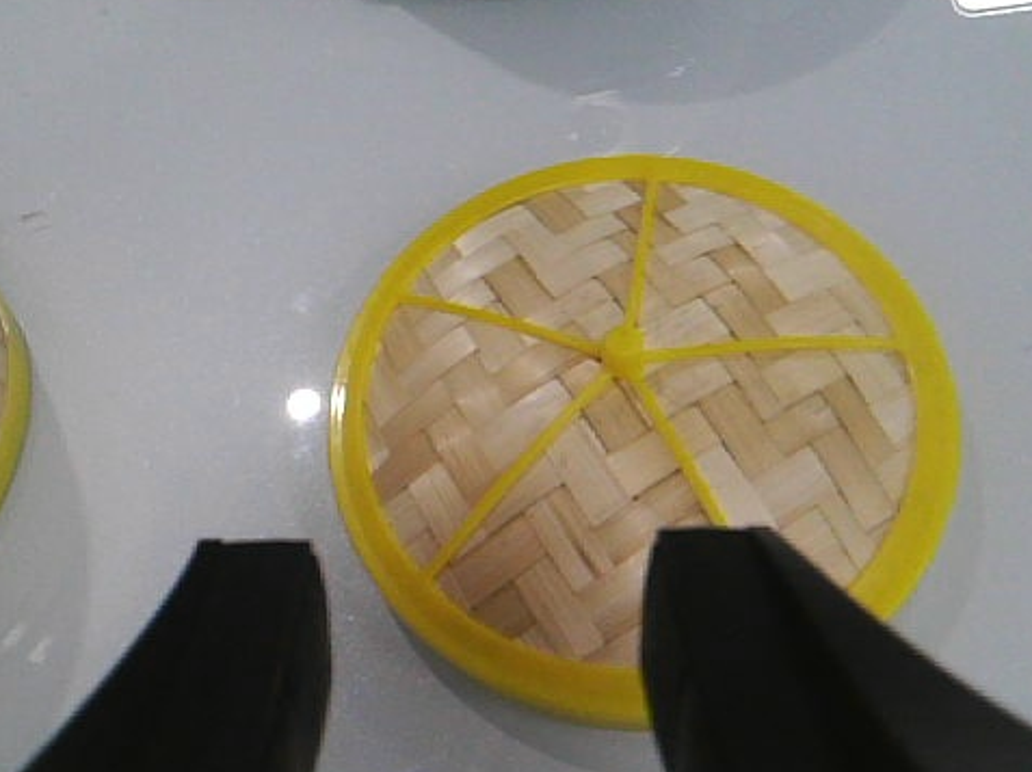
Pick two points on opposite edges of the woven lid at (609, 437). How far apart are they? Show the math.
Physical span ≈ 21.9 cm
Edge pixels: (361, 551), (916, 298)
Apparent span = √((916 - 361)² + (551 - 298)²) = 610 px
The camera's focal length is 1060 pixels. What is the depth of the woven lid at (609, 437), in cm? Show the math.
Depth = focal length × physical span / apparent span = 1060 × 21.9 / 610 = 38.1 cm
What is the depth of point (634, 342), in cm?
37.1
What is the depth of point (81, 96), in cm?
54.2
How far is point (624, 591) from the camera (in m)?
0.339
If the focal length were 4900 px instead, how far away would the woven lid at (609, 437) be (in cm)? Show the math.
Depth = focal length × physical span / apparent span = 4900 × 21.9 / 610 = 175.9 cm
